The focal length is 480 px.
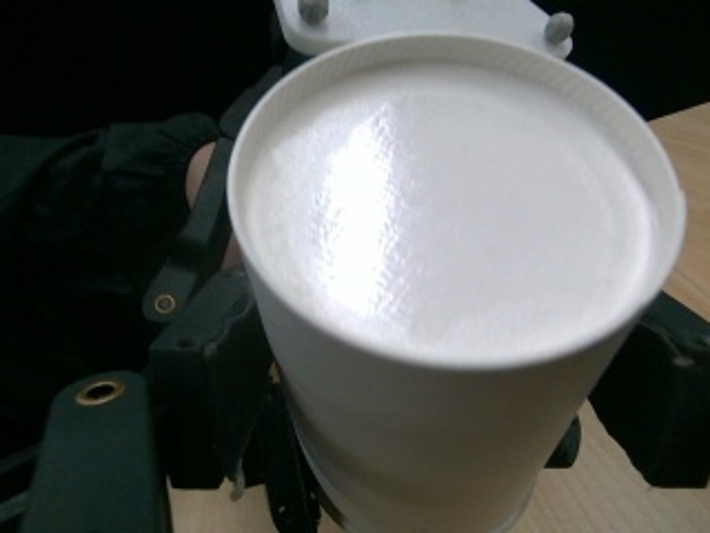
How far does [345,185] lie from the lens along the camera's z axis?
65 millimetres

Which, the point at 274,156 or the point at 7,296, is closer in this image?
the point at 274,156

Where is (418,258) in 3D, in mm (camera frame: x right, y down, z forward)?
(8, -1, 58)

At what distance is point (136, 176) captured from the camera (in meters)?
0.274

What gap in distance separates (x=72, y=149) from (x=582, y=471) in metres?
0.324

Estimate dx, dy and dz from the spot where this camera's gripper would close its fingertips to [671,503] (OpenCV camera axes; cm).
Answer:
(11.4, 8.8, 7.6)

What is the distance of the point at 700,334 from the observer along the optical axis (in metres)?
0.070

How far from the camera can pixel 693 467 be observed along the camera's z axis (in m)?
0.069

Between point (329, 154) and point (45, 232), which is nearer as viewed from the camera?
point (329, 154)

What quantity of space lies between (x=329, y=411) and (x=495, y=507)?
0.039 meters

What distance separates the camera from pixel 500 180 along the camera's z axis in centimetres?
6.4

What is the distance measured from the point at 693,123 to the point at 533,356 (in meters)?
0.560

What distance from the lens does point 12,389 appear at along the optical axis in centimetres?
31.1

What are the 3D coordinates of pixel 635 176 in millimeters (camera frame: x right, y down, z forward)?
(38, -12, 63)

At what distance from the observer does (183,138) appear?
10.52 inches

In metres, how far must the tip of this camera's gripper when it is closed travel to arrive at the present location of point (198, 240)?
0.065

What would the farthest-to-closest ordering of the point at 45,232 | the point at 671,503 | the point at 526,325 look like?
the point at 45,232 > the point at 671,503 > the point at 526,325

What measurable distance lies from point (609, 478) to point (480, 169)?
0.199 meters

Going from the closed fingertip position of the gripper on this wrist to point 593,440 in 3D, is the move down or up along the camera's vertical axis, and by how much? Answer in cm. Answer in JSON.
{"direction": "down", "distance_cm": 7.4}

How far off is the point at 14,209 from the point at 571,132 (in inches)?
12.37

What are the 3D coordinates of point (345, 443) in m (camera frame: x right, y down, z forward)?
(-0.001, 0.026, 0.070)

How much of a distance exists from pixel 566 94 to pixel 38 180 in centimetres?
30.6

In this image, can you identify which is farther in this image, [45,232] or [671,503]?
[45,232]

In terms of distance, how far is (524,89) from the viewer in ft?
0.238

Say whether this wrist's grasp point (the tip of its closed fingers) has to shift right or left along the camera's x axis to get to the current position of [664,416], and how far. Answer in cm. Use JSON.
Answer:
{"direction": "right", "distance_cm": 3.1}

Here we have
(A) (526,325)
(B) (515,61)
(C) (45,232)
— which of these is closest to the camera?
(A) (526,325)

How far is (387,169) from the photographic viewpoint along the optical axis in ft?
0.216
